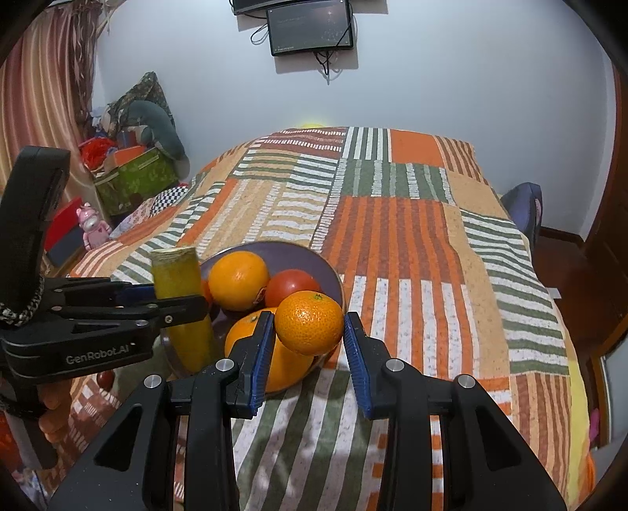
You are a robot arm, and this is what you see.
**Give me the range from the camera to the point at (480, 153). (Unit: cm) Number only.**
96.6

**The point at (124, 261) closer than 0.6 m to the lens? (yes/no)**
Yes.

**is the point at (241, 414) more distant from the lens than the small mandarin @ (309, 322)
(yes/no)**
No.

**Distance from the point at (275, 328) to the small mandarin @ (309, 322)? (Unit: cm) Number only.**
2.1

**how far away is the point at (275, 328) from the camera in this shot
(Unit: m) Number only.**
0.116

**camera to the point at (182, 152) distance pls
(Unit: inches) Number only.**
50.9

